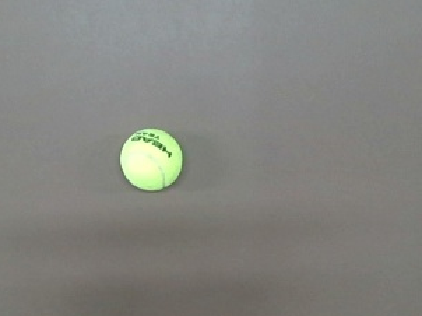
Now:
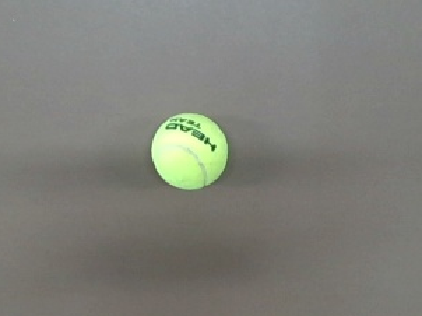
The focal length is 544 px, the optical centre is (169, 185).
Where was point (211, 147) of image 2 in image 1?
[168, 154]
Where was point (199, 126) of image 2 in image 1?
[158, 138]
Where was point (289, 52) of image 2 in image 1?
[230, 79]
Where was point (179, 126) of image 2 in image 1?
[142, 138]
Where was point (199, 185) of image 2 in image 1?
[159, 186]
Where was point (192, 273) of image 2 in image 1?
[156, 263]
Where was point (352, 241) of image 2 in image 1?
[287, 233]
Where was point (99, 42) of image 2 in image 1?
[78, 72]
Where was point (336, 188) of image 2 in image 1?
[272, 189]
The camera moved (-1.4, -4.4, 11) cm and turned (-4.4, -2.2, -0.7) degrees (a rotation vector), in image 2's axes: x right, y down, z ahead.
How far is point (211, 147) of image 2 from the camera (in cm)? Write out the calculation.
Match in image 1: (168, 154)
Lens distortion: small
Without the rotation = (168, 154) rotated by (4.4, 2.2, 0.7) degrees = (190, 112)
Shift in y = 112 - 147 = -35 px
Pixels from centre = 112 - 185 = -73 px
Depth = (focal length × move down - pixels from centre × move ahead) / shift = (544 × (-4.4) - (-73) × 11) / (-35) = (-2393.6 - (-803)) / (-35) = -1590.6 / (-35) = 45.4 cm
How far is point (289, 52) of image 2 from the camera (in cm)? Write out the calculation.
Match in image 1: (230, 79)
Lens distortion: small
Without the rotation = (230, 79) rotated by (4.4, 2.2, 0.7) degrees = (254, 35)
Shift in x = 254 - 289 = -35 px
Pixels from centre = 254 - 169 = 85 px
Depth = (focal length × move right - pixels from centre × move ahead) / shift = (544 × (-1.4) - 85 × 11) / (-35) = (-761.6 - 935) / (-35) = -1696.6 / (-35) = 48.5 cm
